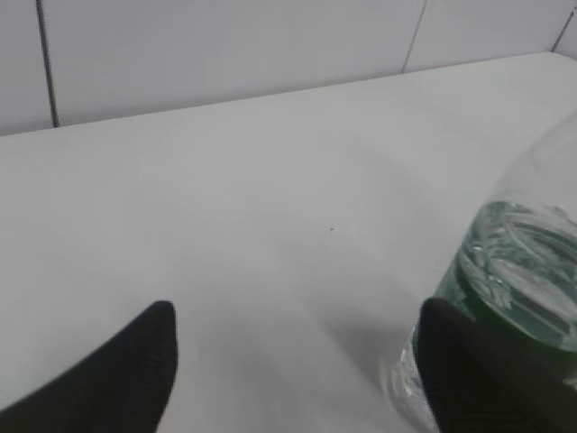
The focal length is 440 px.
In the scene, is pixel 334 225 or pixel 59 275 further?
pixel 334 225

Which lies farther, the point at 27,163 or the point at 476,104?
the point at 476,104

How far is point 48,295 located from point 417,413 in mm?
179

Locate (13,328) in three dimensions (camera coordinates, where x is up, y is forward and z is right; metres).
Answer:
(-0.056, 0.196, -0.121)

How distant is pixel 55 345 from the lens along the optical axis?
0.636 ft

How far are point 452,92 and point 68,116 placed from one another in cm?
42.0

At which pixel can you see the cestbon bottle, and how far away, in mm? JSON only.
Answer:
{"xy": [518, 289], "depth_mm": 145}

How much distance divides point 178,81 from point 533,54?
63.4 cm

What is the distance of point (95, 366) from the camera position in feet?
0.267

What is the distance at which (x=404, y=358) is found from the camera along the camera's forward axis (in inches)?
8.63

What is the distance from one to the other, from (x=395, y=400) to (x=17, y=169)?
0.848 feet

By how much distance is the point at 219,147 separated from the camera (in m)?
0.349

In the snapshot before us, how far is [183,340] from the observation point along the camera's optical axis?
0.206 m

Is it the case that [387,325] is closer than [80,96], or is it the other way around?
[387,325]

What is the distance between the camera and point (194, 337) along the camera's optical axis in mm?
208

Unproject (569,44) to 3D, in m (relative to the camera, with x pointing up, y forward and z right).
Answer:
(0.275, 0.782, 0.491)

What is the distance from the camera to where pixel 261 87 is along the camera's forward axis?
1.444 ft

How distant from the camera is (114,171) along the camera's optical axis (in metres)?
0.299
